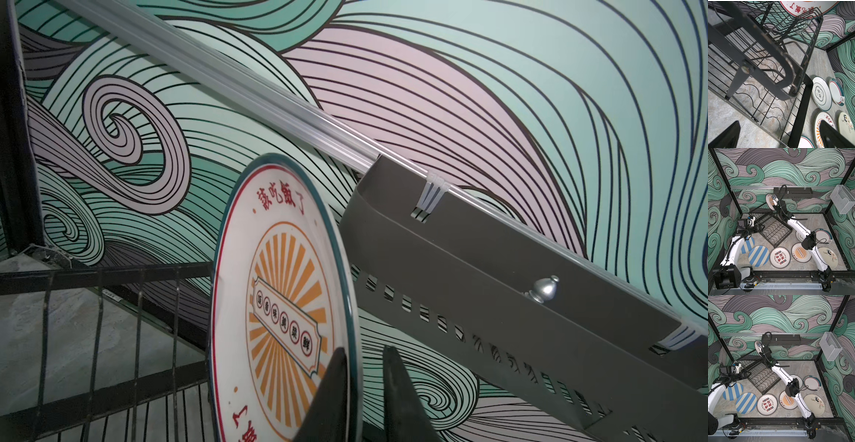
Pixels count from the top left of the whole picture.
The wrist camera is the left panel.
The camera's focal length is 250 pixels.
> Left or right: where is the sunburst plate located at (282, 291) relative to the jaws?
Left
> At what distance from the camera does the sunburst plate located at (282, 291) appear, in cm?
16.6 centimeters
